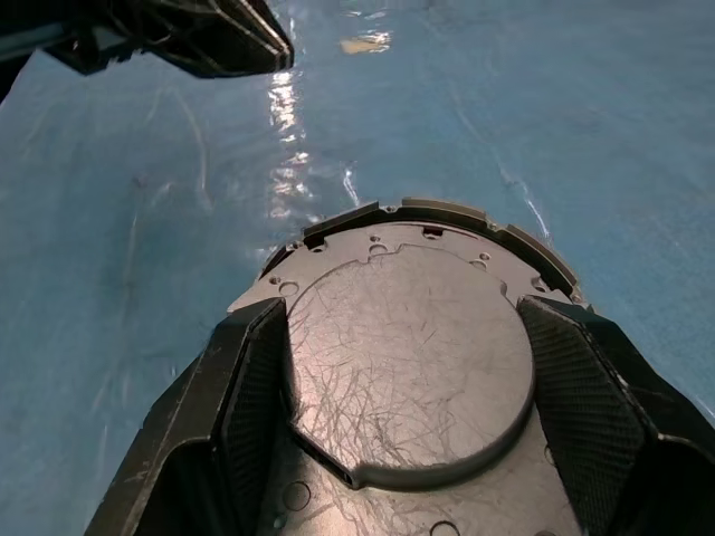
(1) Farther one, the spot at pixel (498,27) or the spot at pixel (101,42)?
Solution: The spot at pixel (498,27), it's more distant.
(2) what depth is the spot at pixel (550,307) at
Solution: The spot at pixel (550,307) sits about 0.091 metres away.
(3) please estimate depth for the spot at pixel (206,136)
Solution: Looks like 0.247 metres.
